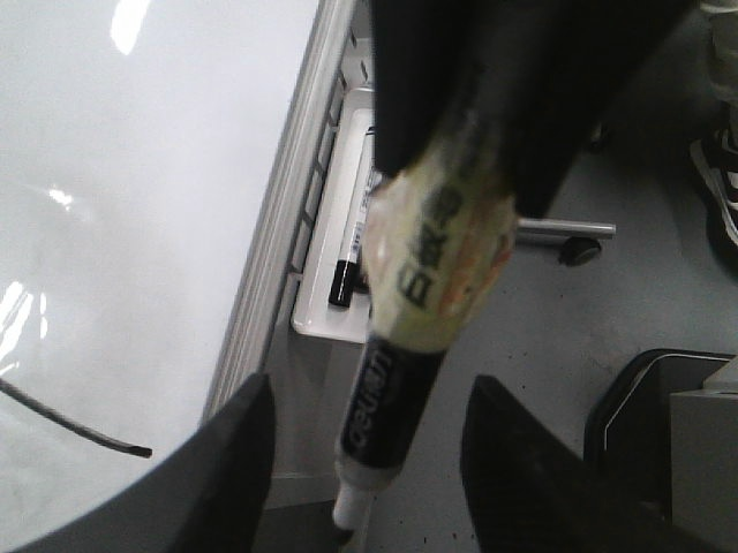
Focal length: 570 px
the spot at (x=667, y=419) depth (cm):
79.9
depth reading for the spot at (x=52, y=522) (cm):
19.7
viewer distance to the spot at (x=685, y=245) (cm):
106.6
nearer of the spot at (x=525, y=114) and the spot at (x=535, y=361):
spot at (x=525, y=114)
true distance the spot at (x=52, y=522) to the spot at (x=525, y=114) (cm):
20.9
